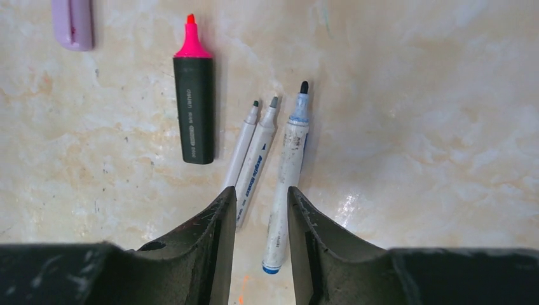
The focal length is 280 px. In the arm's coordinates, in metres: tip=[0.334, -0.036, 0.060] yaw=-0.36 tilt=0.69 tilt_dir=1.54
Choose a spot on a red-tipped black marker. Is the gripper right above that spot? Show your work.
Red-tipped black marker: at (193, 61)
Where the gripper would land: (277, 173)
Offset right in the picture ≈ -0.056 m
Offset up in the picture ≈ 0.072 m
Picture right, in the arm's axes = (cos(yaw), sin(yaw)) = (cos(-0.36), sin(-0.36)) = (0.936, -0.352)
Picture up, in the arm's axes = (-sin(yaw), cos(yaw)) = (0.352, 0.936)
Move = offset right × picture right + offset up × picture up = -0.056 × (0.936, -0.352) + 0.072 × (0.352, 0.936) = (-0.027, 0.087) m
Goal = tip + move = (0.334, -0.036) + (-0.027, 0.087) = (0.307, 0.051) m
Distance to move = √((-0.027)² + 0.087²) = 0.091 m
Lined up (within 0.02 m)? 0.091 ≥ 0.02, so no
